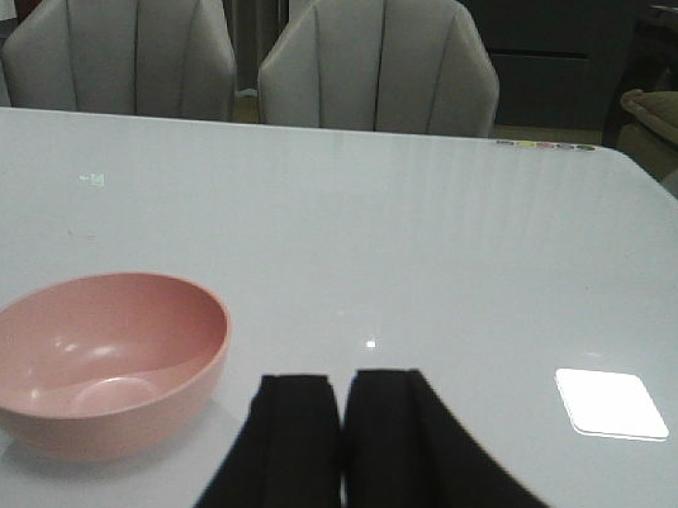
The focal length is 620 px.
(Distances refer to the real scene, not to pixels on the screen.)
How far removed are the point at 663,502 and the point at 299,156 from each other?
557 millimetres

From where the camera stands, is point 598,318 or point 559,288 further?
point 559,288

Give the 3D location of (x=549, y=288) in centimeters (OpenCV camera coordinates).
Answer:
(17.4, 2.8, 52.4)

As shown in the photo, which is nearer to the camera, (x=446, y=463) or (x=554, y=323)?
(x=446, y=463)

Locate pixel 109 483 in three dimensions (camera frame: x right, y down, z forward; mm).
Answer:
(-118, 118, 323)

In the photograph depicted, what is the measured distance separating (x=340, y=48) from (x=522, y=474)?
1.013m

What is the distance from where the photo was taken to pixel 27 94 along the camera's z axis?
1202mm

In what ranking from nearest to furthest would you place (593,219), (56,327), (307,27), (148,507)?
(148,507), (56,327), (593,219), (307,27)

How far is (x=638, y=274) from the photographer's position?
554mm

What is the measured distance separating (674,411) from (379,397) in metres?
0.362

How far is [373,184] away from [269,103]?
1.751 feet

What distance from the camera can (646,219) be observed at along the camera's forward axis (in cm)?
65.7

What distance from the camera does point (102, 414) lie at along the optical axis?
0.934ft

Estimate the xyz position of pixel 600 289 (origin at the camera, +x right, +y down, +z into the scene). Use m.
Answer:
(0.217, 0.030, 0.528)

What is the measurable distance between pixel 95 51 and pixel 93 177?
683 mm

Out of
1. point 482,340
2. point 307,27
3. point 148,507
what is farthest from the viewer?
point 307,27

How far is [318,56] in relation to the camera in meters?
1.208

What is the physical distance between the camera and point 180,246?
1.827 ft

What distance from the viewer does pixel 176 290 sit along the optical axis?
397 millimetres

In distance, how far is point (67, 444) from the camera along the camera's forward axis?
0.978 ft

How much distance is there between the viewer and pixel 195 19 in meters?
1.214

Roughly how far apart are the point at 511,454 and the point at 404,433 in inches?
11.27

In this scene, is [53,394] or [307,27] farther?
[307,27]
